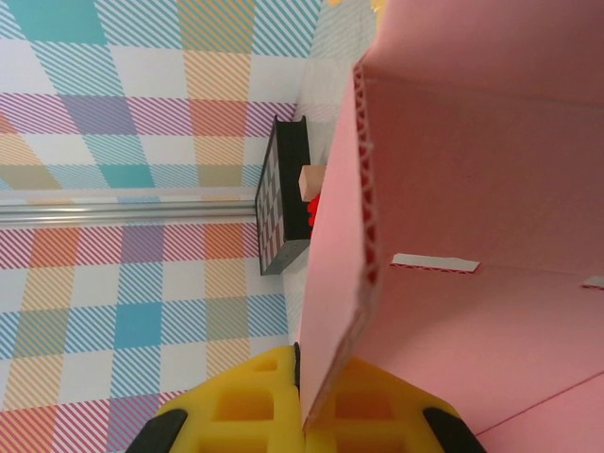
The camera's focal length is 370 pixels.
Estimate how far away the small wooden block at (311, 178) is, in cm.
41.0
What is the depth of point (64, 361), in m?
0.682
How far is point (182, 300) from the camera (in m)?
0.769
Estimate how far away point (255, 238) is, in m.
0.857
